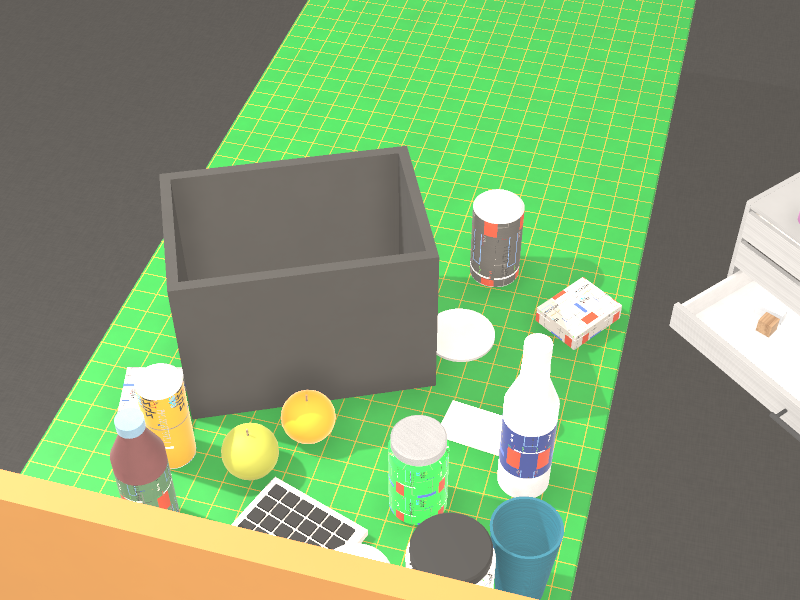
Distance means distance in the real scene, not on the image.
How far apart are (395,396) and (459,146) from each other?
1.627ft

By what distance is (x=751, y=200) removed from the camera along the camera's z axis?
2488 millimetres

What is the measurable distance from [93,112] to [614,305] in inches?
85.16

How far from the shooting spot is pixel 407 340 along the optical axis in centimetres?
146.3

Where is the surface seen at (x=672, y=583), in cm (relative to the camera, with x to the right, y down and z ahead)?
(51.7, 53.8, 234.8)

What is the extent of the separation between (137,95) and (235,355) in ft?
7.096

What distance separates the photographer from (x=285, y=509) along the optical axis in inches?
54.49

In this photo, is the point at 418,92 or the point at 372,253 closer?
the point at 372,253

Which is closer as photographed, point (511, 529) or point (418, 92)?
point (511, 529)

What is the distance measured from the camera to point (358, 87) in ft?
6.442

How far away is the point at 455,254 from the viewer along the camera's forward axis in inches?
66.76

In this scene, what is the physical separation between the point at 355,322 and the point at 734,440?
55.39 inches

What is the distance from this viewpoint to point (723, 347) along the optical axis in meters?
2.455

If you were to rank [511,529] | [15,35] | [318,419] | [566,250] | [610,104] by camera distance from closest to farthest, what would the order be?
[511,529], [318,419], [566,250], [610,104], [15,35]

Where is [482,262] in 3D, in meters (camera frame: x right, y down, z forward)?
(0.108, -0.049, 1.621)

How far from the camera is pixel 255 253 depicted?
1.577 m

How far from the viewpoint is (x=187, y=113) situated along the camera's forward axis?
336.9cm
